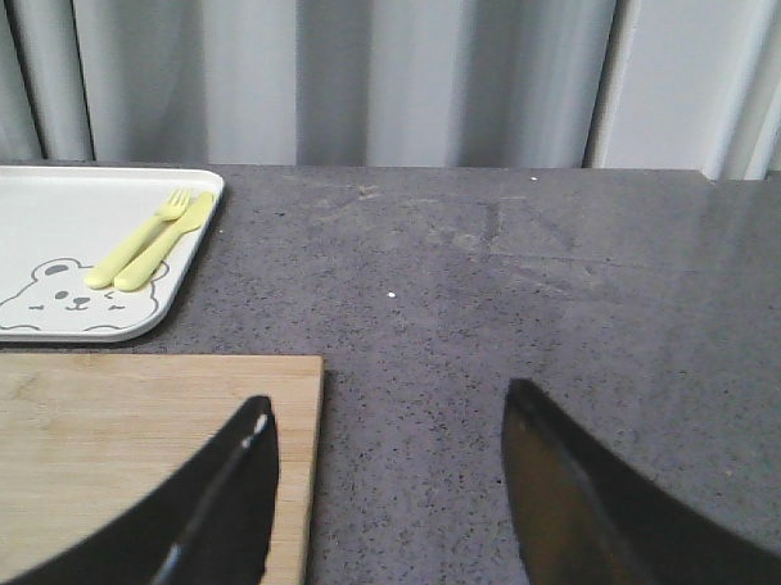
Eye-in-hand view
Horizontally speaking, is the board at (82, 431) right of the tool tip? no
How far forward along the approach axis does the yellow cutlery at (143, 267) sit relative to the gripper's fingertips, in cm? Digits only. 36.5
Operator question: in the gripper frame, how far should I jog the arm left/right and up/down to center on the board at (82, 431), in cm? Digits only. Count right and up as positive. (-16.7, -13.7)
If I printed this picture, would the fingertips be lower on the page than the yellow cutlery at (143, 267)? yes
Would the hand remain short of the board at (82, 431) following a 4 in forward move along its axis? yes
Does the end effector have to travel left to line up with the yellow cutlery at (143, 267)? yes
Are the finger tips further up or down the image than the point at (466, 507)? up
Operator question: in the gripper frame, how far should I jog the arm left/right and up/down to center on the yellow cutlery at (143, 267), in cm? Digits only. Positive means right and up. (-19.3, -10.7)
